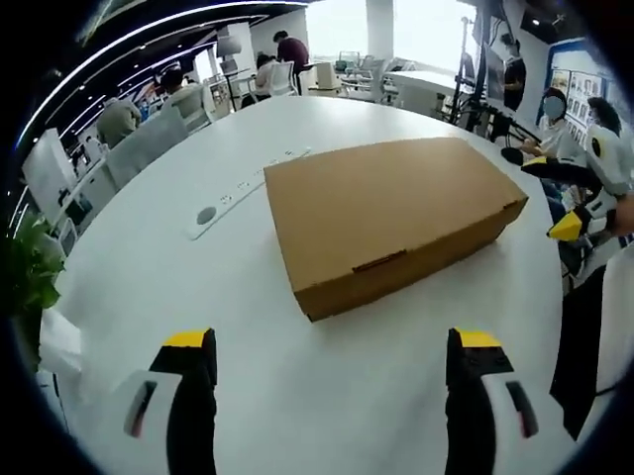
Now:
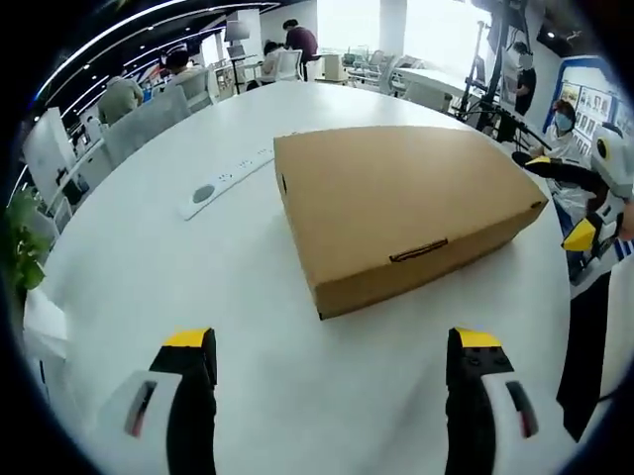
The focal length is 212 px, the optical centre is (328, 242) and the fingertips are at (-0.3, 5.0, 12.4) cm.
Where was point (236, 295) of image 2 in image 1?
[237, 305]
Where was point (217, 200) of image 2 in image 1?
[220, 221]
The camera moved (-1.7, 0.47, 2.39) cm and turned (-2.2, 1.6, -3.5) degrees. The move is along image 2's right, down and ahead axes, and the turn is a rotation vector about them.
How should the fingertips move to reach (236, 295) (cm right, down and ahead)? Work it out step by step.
Same point in image 1: (237, 305)
Lens distortion: small
Without the rotation = (237, 305) rotated by (2.2, -1.6, 3.5) degrees = (227, 291)
Disparity in x = 227 − 236 = -9 px, too small to triangulate
Depth ≈ 19.2 cm
Right of the camera ≈ -9.3 cm
Down from the camera ≈ 5.3 cm
From the fingertips = (right, down, depth) − fingertips = (-9.3, 5.3, 19.2) − (-0.3, 5.0, 12.4) = (-9.0, 0.3, 6.8) cm
Is that point where the fingertips would close? no
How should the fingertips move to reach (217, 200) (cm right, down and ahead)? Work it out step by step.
Same point in image 1: (220, 221)
Lens distortion: too large to triangulate
Depth ≈ 27.2 cm
Right of the camera ≈ -16.2 cm
Down from the camera ≈ -6.1 cm
From the fingertips = (right, down, depth) − fingertips = (-16.2, -6.1, 27.2) − (-0.3, 5.0, 12.4) = (-15.9, -11.1, 14.8) cm
Is that point where the fingertips would close? no
